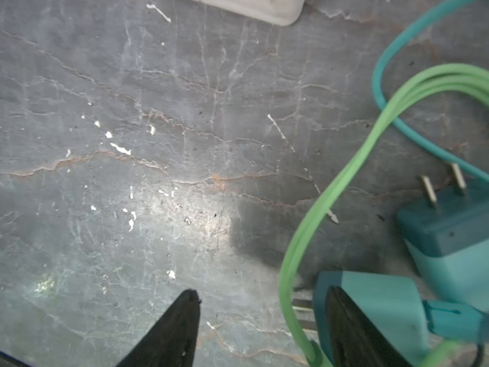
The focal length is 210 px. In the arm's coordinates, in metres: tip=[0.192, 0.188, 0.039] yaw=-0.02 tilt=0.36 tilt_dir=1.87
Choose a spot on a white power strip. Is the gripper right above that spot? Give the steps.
White power strip: at (272, 4)
Going straight down, the gripper lands at: (266, 259)
Offset right in the image ~ 0.004 m
Offset up in the image ~ 0.119 m
Image right, in the arm's axes = (cos(yaw), sin(yaw)) = (cos(-0.02), sin(-0.02)) = (1.000, -0.020)
Image up, in the arm's axes = (-sin(yaw), cos(yaw)) = (0.020, 1.000)
Move = offset right * image right + offset up * image up = 0.004 * (1.000, -0.020) + 0.119 * (0.020, 1.000) = (0.006, 0.119) m
New position = tip + move = (0.192, 0.188) + (0.006, 0.119) = (0.198, 0.307) m
Distance to move = sqrt(0.006**2 + 0.119**2) = 0.119 m
Lined up (within 0.02 m)? 0.119 >= 0.02, so no
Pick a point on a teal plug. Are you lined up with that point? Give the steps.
Teal plug: at (469, 233)
Going straight down, the gripper lands at: (266, 259)
Offset right in the image ~ 0.083 m
Offset up in the image ~ 0.030 m
Image right, in the arm's axes = (cos(yaw), sin(yaw)) = (cos(-0.02), sin(-0.02)) = (1.000, -0.020)
Image up, in the arm's axes = (-sin(yaw), cos(yaw)) = (0.020, 1.000)
Move = offset right * image right + offset up * image up = 0.083 * (1.000, -0.020) + 0.030 * (0.020, 1.000) = (0.084, 0.028) m
New position = tip + move = (0.192, 0.188) + (0.084, 0.028) = (0.276, 0.216) m
Distance to move = sqrt(0.084**2 + 0.028**2) = 0.089 m
Lined up (within 0.02 m)? 0.089 >= 0.02, so no
